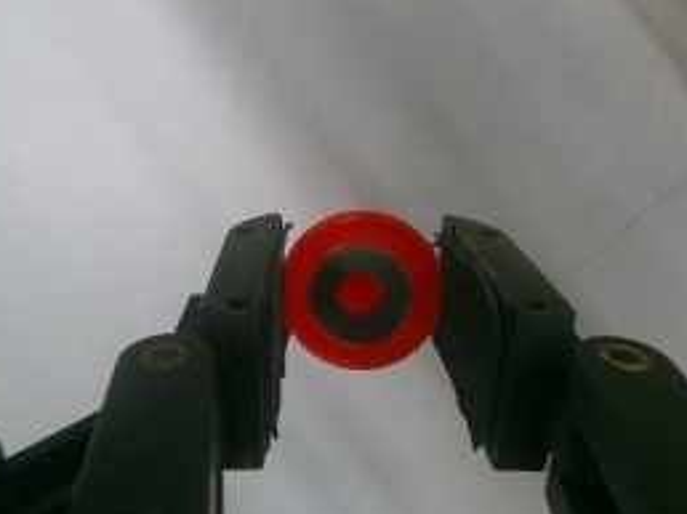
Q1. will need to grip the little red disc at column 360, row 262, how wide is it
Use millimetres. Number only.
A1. 24

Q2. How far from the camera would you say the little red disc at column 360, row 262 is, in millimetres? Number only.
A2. 89

